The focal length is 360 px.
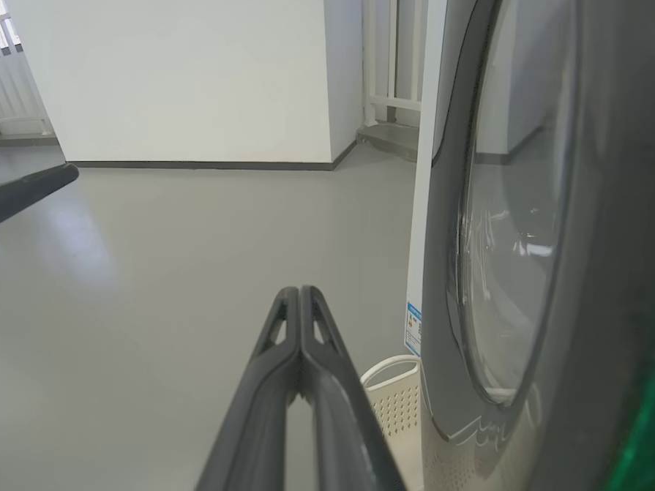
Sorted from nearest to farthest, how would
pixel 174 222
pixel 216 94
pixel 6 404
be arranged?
pixel 6 404 → pixel 174 222 → pixel 216 94

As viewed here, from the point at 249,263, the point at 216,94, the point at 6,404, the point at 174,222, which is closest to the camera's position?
the point at 6,404

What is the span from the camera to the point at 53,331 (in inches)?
30.03

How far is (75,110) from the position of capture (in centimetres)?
171.2

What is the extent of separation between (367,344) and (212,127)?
1353 mm

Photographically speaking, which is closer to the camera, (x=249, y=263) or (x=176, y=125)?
(x=249, y=263)

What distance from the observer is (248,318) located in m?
0.789

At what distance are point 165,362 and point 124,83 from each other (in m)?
1.498

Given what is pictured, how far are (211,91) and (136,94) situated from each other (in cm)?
38.6

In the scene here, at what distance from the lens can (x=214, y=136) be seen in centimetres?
166.3

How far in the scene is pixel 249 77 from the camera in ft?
5.008

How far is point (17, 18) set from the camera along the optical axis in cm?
152.9

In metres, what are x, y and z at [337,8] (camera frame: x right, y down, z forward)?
(0.045, -1.003, 1.474)

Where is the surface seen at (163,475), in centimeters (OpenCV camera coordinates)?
(-24.1, 34.0, 49.9)

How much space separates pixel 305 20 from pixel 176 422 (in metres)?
1.461

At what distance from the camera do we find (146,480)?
49.3 cm

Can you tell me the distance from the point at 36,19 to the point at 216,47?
97.0 centimetres

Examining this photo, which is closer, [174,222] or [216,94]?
[174,222]

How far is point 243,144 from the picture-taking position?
1678 millimetres

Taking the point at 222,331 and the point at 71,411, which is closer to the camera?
the point at 71,411

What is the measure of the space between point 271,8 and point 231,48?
23.8cm

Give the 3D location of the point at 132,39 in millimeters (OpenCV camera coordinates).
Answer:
(-875, -935, 1474)

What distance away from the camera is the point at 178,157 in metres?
1.766
